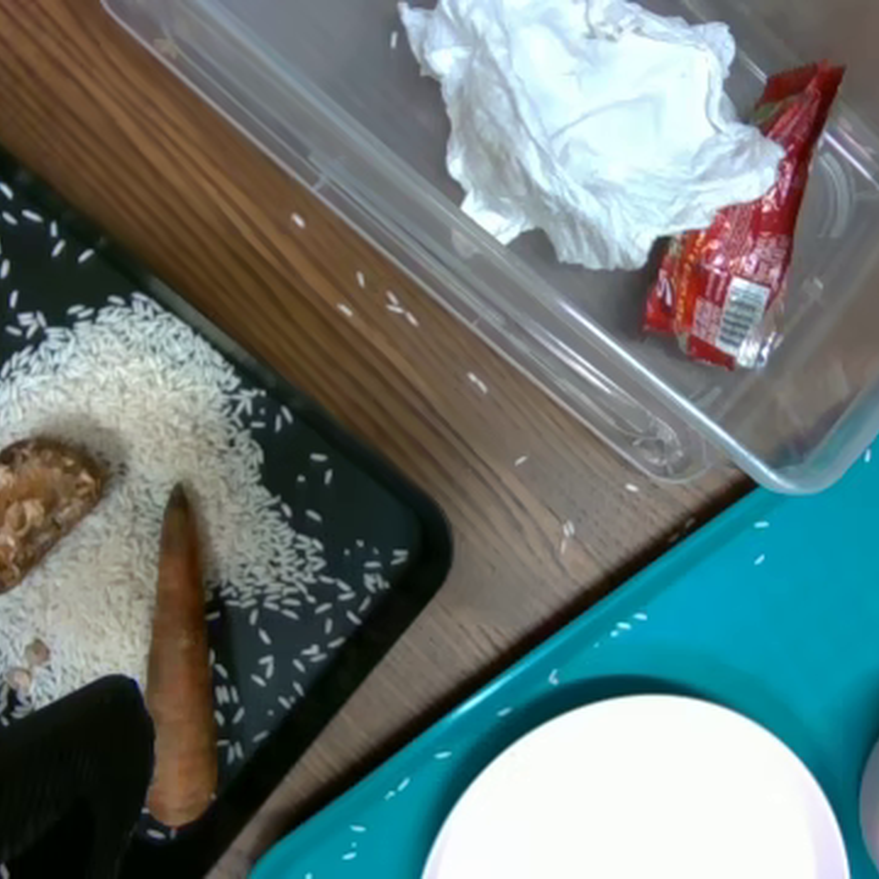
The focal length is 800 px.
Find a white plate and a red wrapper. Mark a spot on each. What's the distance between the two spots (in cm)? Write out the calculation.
White plate: at (653, 789), depth: about 34.0 cm
Red wrapper: at (716, 289), depth: about 33.4 cm
Difference in the image plane: about 21.5 cm
Depth difference = 34.0 - 33.4 = 0.6 cm
Total distance = sqrt(difference in the image plane^2 + depth difference^2) = sqrt(21.5^2 + 0.6^2) = 21.5 cm
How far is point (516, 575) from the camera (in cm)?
33.9
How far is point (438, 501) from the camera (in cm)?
33.4
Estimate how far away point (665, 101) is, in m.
0.313
